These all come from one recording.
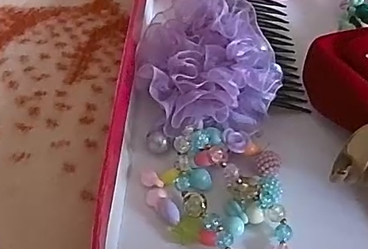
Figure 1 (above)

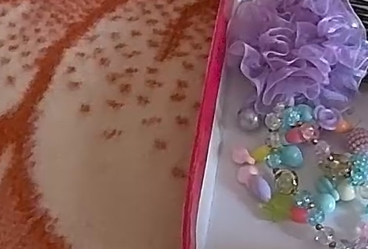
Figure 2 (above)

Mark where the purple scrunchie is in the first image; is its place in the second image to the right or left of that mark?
right
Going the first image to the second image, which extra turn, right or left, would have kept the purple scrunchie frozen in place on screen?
right
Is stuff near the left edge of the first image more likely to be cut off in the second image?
no
